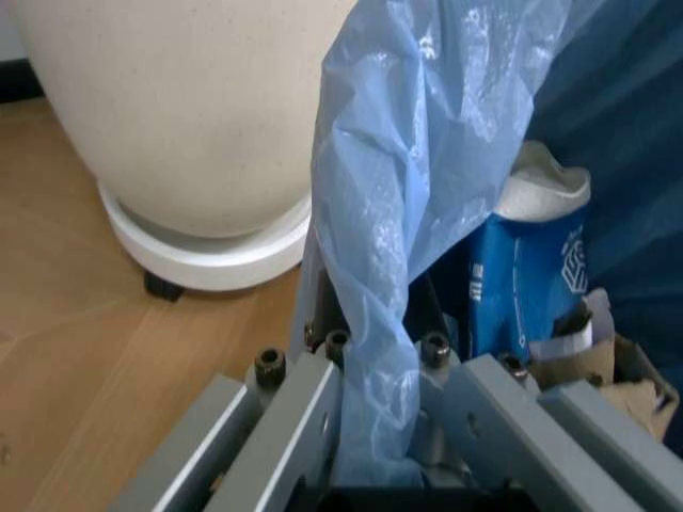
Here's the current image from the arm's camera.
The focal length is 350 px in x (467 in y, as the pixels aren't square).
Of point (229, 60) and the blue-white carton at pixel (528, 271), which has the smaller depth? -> blue-white carton at pixel (528, 271)
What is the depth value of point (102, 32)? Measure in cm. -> 27.6
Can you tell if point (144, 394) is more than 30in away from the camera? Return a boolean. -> False
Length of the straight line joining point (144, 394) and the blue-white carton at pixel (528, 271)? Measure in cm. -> 50.3
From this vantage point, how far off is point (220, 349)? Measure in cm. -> 53.1
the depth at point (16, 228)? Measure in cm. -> 58.0
